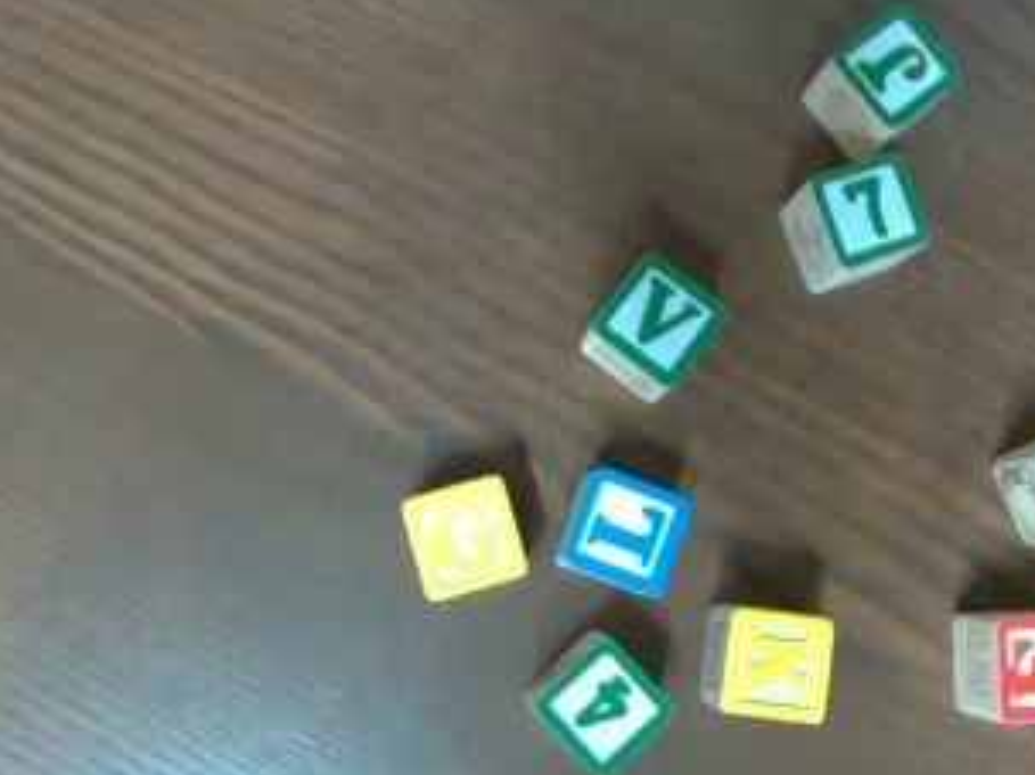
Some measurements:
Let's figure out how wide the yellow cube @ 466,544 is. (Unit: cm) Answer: 3.0 cm
